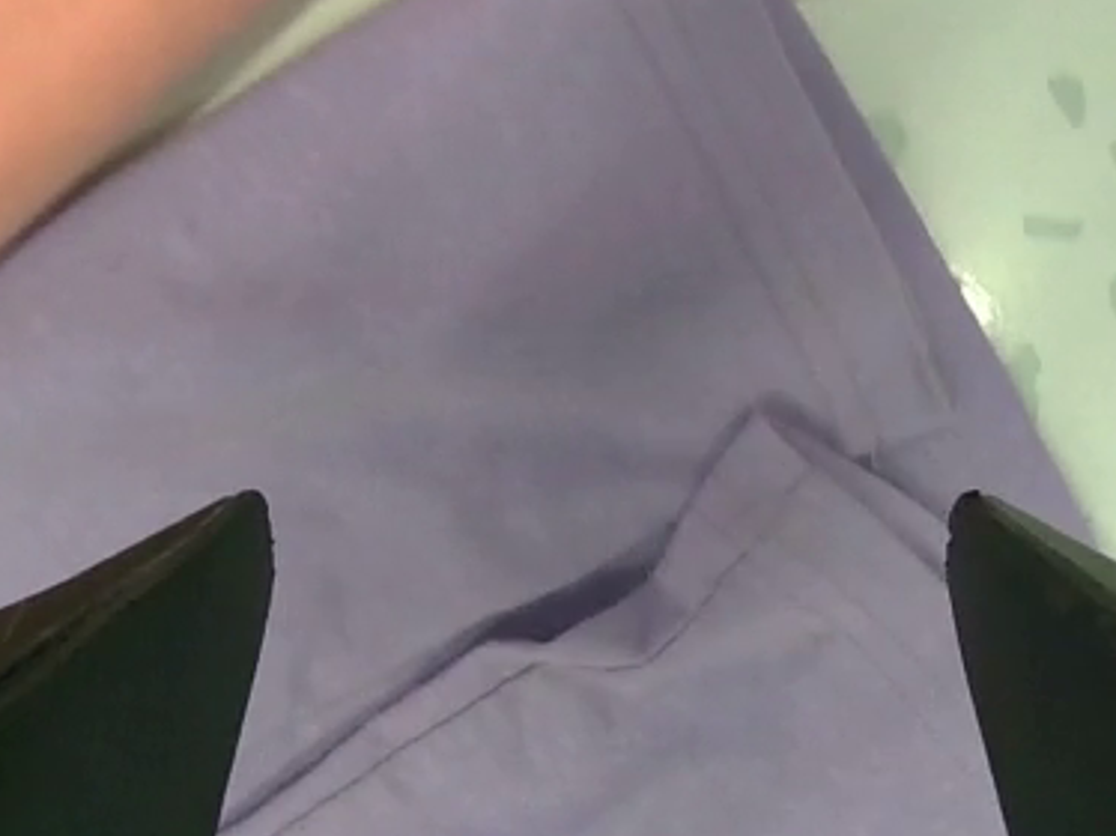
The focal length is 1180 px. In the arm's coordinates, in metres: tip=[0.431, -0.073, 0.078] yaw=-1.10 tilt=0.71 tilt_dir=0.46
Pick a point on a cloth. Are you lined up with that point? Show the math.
Cloth: at (550, 291)
Going straight down, the gripper lands at: (607, 427)
Offset right in the picture ≈ -0.010 m
Offset up in the picture ≈ 0.024 m
Picture right, in the arm's axes = (cos(yaw), sin(yaw)) = (cos(-1.10), sin(-1.10)) = (0.454, -0.891)
Picture up, in the arm's axes = (-sin(yaw), cos(yaw)) = (0.891, 0.454)
Move = offset right * picture right + offset up * picture up = -0.010 * (0.454, -0.891) + 0.024 * (0.891, 0.454) = (0.017, 0.020) m
Target = tip + move = (0.431, -0.073) + (0.017, 0.020) = (0.448, -0.053) m
Distance to move = sqrt(0.017^2 + 0.020^2) = 0.026 m
Lined up (within 0.02 m)? 0.026 >= 0.02, so no
